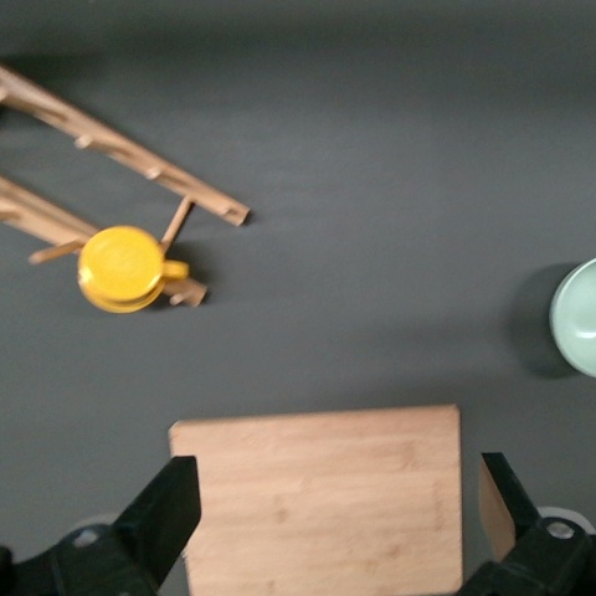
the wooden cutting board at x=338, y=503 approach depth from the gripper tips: 38 cm
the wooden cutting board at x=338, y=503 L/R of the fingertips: Left
